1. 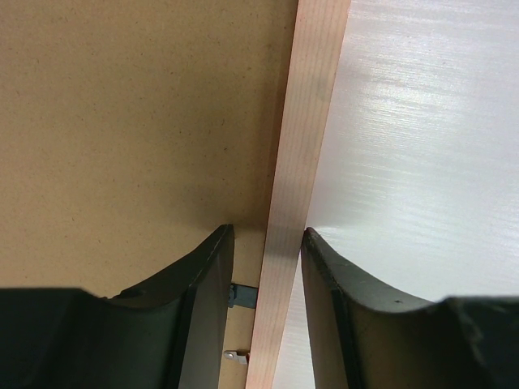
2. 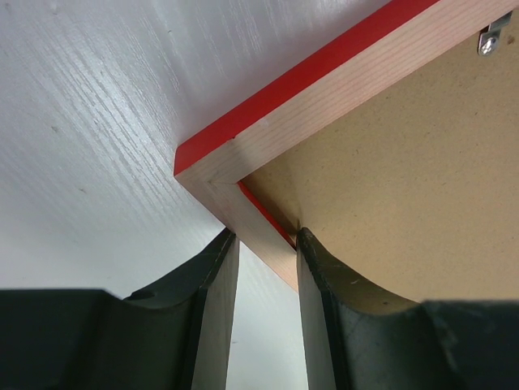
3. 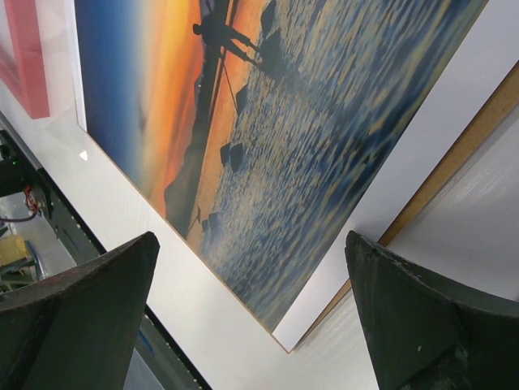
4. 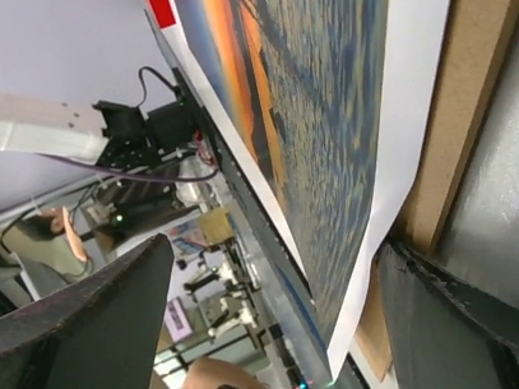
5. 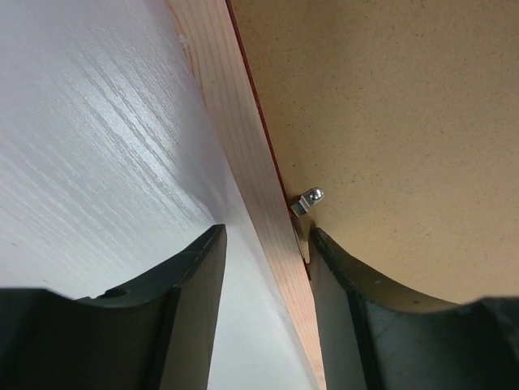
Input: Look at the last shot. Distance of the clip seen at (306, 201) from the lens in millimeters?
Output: 132 mm.
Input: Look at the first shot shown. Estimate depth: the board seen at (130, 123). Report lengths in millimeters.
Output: 131 mm.
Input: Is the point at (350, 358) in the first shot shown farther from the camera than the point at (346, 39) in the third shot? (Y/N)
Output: N.
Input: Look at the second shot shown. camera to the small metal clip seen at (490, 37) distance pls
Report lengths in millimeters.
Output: 108 mm.
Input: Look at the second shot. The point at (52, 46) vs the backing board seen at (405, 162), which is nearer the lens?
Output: The point at (52, 46).
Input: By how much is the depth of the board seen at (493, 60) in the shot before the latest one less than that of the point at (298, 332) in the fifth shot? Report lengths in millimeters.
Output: 118 mm.
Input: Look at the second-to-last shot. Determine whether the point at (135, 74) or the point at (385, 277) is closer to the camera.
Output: The point at (385, 277).
